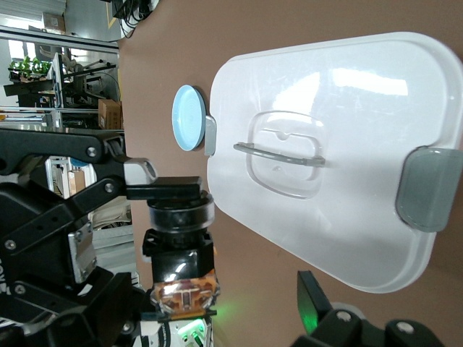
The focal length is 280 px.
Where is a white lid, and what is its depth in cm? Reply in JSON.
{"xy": [357, 103], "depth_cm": 25.3}
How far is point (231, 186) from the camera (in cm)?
42.1
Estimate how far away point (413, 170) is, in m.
0.219
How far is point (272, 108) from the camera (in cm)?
34.1
